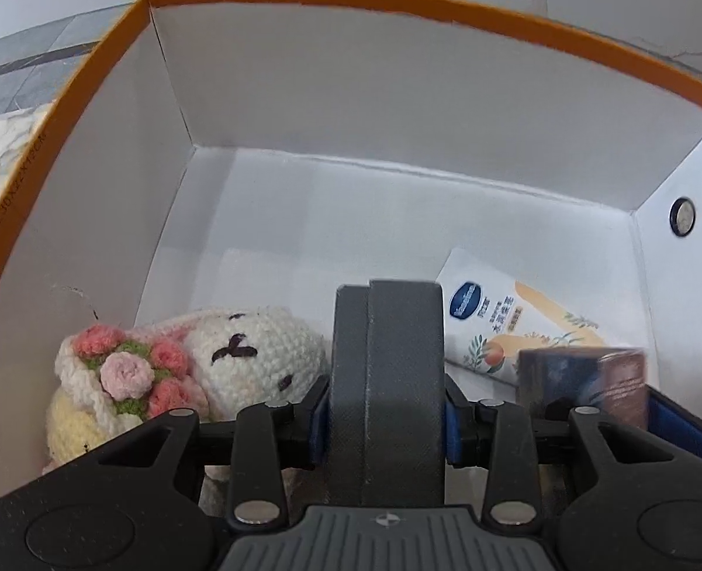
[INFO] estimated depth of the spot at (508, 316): 19.8 centimeters
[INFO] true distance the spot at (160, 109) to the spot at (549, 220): 22.4 centimeters
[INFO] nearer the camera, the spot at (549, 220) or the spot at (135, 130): the spot at (135, 130)
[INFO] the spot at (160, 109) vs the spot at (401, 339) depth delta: 6.9 centimeters
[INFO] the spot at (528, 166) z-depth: 22.5 centimeters
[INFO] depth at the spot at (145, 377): 12.3 centimeters
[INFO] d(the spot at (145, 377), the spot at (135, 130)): 11.7 centimeters
